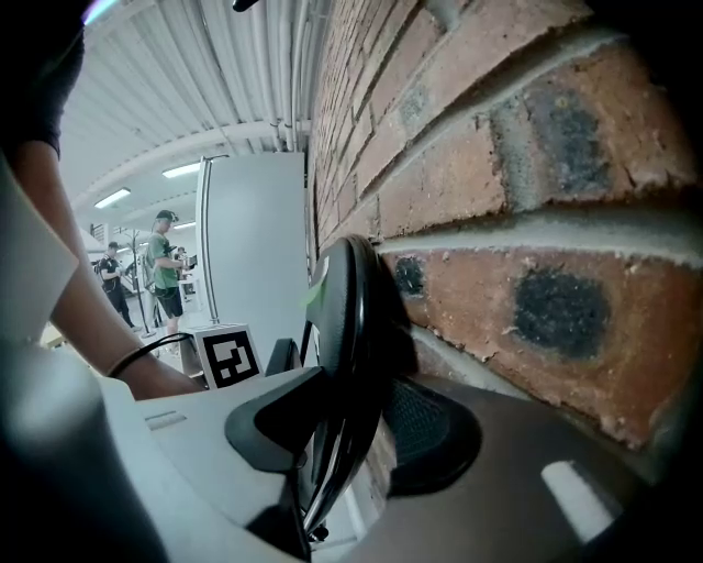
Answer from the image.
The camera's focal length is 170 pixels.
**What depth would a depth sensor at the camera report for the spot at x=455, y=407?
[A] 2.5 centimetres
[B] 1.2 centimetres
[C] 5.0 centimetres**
C

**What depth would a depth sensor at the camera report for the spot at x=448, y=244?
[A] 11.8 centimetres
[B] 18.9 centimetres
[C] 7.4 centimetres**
C

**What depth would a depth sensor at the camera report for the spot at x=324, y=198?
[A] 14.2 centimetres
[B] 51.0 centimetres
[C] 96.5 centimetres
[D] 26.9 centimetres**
B

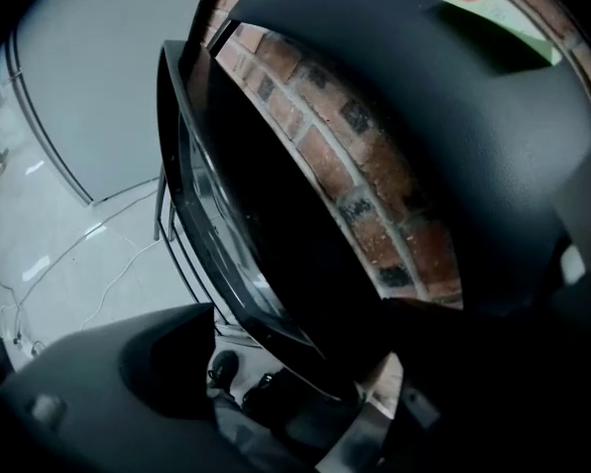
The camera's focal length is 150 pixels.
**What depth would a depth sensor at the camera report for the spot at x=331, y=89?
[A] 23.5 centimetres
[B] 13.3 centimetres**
B

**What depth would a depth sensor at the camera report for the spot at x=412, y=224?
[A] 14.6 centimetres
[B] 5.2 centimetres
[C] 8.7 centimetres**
A

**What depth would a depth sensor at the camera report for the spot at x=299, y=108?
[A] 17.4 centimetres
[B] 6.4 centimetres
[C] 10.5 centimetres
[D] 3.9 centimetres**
A

